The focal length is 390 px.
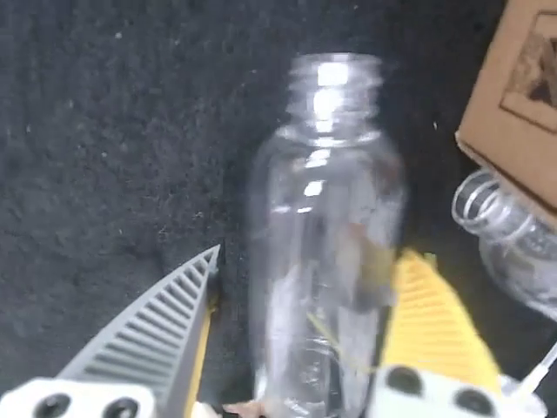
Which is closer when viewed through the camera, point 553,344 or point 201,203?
point 201,203

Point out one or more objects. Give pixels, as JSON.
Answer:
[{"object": "clear uncapped bottle", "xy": [322, 236]}]

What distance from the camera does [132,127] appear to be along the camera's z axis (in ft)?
0.396

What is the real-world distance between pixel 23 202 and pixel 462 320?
0.135 m

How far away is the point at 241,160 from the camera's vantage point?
127mm

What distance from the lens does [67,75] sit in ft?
0.371

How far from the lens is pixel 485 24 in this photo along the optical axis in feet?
0.362

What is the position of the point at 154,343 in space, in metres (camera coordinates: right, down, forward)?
(-0.026, 0.031, 0.090)

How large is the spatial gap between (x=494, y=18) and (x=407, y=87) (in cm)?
2.8

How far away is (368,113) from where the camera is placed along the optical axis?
0.391 ft

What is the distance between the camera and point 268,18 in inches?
4.27

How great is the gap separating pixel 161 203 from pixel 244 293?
0.047 meters

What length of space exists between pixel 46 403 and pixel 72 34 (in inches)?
3.58

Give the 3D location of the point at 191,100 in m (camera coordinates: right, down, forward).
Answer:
(-0.023, -0.031, 0.118)

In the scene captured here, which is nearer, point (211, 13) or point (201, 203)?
point (211, 13)

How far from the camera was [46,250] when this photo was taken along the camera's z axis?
0.140 metres

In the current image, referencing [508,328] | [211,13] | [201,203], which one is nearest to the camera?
[211,13]

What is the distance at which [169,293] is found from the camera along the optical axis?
0.106 m
